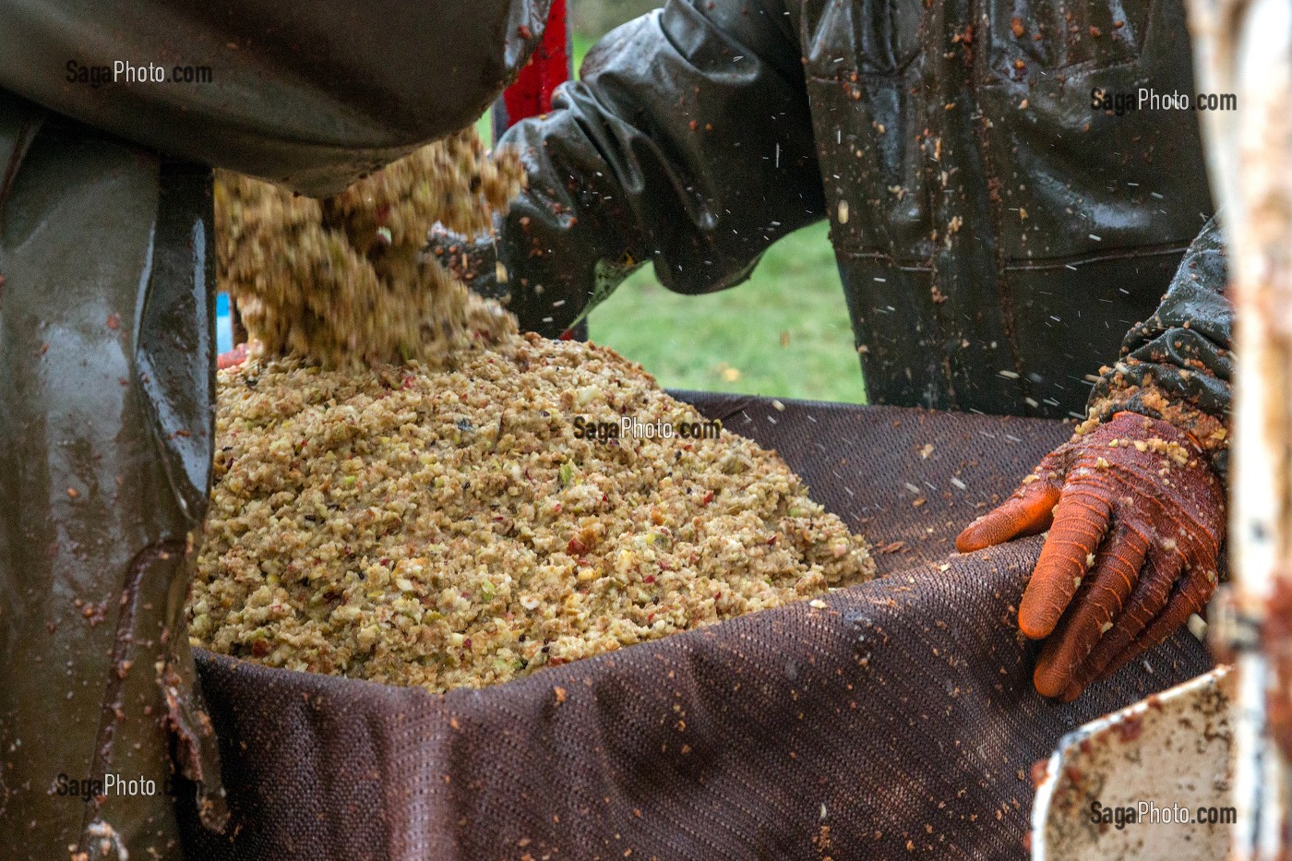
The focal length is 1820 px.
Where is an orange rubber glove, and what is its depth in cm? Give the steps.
Position in the image: (1111, 547)
Edges: (1044, 694), (1166, 423)
Size in the image = sqrt((1166 - 1044)**2 + (694 - 423)**2) = 297 px
True size ~ 19.0 cm
Depth = focal length * true size / size in the image = 1820 * 19.0 / 297 = 116.4 cm
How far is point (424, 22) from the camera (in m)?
0.991
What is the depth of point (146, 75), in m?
0.947
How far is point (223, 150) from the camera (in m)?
0.997
